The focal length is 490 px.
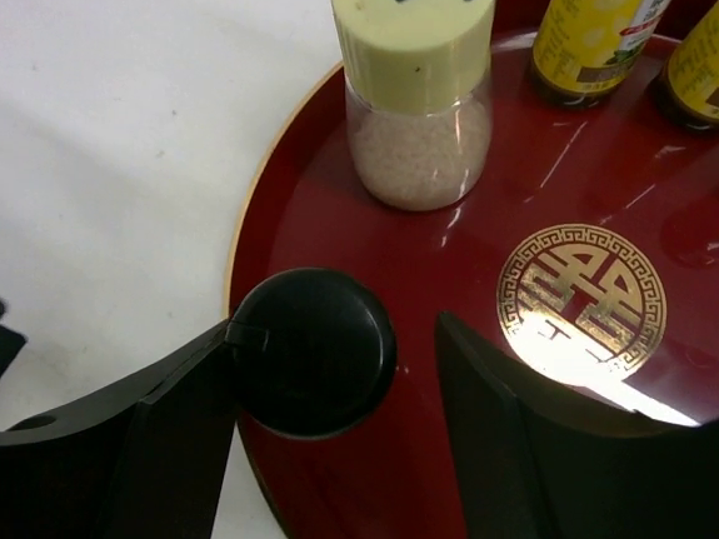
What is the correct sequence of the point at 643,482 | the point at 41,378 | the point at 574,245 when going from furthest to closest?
the point at 41,378 → the point at 574,245 → the point at 643,482

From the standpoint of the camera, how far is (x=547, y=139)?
23.2 centimetres

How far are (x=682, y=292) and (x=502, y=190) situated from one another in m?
0.087

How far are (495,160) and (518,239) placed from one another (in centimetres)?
4.0

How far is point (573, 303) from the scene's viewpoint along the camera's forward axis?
0.213m

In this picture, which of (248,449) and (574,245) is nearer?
(248,449)

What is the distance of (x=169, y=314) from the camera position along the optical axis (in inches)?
9.41

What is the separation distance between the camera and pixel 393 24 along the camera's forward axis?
0.434 ft

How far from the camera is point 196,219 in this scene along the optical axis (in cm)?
24.9

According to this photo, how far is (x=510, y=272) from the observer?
0.220 m

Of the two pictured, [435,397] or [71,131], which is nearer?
[435,397]

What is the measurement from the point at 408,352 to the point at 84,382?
0.157 m

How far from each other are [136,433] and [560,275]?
18.7cm

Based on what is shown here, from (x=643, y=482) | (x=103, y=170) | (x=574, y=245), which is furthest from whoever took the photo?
(x=103, y=170)

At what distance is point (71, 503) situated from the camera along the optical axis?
61 mm

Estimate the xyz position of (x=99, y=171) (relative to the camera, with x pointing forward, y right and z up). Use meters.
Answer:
(0.263, -0.141, 0.053)

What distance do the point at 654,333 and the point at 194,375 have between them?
0.189 m

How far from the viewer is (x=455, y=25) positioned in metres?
0.129

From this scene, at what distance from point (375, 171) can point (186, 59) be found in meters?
0.143

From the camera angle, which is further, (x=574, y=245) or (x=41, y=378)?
(x=41, y=378)

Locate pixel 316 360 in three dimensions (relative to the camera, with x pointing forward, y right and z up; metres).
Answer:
(0.126, -0.011, -0.023)

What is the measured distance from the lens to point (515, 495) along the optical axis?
3.06 inches

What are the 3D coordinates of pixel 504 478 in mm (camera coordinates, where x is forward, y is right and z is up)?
(84, 25, -35)
